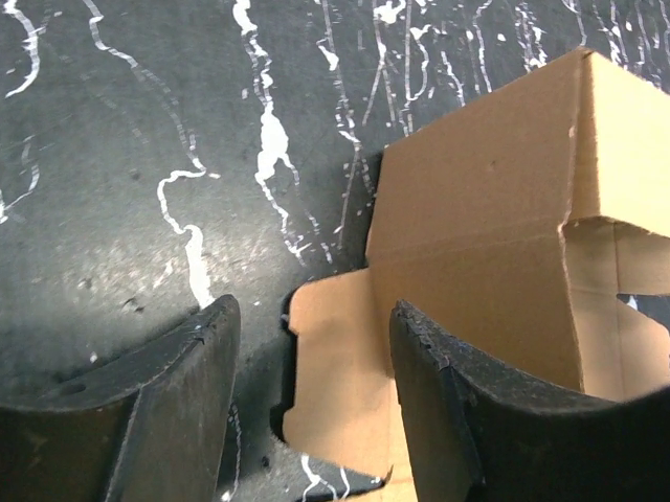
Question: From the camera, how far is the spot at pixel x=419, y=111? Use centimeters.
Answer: Around 22.1 centimeters

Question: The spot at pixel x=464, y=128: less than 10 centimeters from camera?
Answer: No

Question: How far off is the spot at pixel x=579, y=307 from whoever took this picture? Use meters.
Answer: Around 0.258 meters

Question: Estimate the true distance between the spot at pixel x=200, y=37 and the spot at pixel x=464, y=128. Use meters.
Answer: Around 0.104 meters

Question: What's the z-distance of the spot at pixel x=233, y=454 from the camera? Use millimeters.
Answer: Around 152 millimeters

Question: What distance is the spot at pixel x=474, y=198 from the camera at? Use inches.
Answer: Around 5.7 inches

